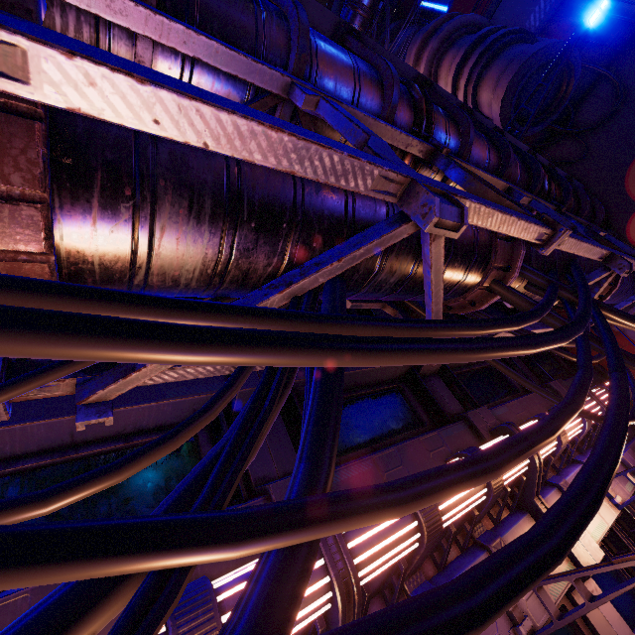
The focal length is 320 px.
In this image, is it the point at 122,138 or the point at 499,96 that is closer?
the point at 122,138

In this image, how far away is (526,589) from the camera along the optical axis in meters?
1.04

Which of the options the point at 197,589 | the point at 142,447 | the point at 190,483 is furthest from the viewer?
the point at 197,589

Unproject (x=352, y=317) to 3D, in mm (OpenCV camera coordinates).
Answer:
(188, 3, 1694)

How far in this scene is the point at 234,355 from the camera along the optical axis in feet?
3.33

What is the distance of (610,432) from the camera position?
6.73ft

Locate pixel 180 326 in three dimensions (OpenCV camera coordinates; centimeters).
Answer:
(-41, 3, 96)

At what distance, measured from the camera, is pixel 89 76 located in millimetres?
1145

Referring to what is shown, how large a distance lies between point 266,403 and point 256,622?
73 centimetres

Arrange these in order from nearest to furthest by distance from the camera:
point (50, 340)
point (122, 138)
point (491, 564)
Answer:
point (50, 340), point (491, 564), point (122, 138)

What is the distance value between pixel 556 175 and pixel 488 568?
422 inches

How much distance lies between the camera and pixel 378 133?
4.23 metres

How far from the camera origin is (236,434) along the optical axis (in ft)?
4.38

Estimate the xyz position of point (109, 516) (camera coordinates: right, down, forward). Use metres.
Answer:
(-2.66, 2.54, 4.06)

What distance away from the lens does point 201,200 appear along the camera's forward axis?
1903 millimetres

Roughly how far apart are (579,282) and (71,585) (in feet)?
19.1

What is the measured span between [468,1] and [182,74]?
35.5 m

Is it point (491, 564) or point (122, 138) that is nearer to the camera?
point (491, 564)

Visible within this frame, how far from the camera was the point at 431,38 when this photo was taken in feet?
45.6

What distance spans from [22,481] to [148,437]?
1415mm

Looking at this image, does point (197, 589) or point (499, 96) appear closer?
point (197, 589)

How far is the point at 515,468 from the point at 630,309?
7732 millimetres

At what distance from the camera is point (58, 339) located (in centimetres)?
80
